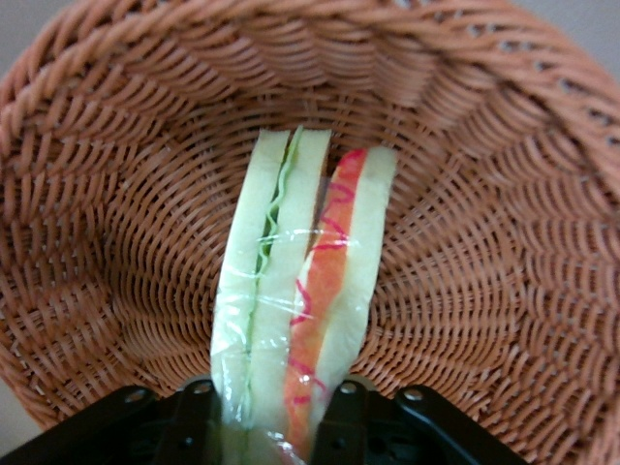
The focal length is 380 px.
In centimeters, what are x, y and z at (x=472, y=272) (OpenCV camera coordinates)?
(7.6, 1.7, 17.8)

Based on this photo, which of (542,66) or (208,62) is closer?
(542,66)

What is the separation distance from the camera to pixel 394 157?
0.14 meters

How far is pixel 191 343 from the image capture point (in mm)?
213

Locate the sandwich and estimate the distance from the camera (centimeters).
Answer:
(301, 310), 11.9 centimeters

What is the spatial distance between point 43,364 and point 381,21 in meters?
0.22

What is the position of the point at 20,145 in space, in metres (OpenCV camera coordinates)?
(-0.107, -0.034, 0.137)

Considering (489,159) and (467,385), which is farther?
(467,385)

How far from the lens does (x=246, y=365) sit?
115 mm

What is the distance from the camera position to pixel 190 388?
11.7 cm

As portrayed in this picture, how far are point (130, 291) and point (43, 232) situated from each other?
0.169 feet

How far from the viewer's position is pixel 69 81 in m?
0.12

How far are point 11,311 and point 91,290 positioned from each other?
3.5cm

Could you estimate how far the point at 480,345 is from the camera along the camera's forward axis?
195 millimetres

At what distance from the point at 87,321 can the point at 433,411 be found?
0.607ft

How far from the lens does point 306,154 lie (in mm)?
140

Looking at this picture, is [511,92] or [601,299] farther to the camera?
[601,299]

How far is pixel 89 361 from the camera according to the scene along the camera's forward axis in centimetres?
20.6
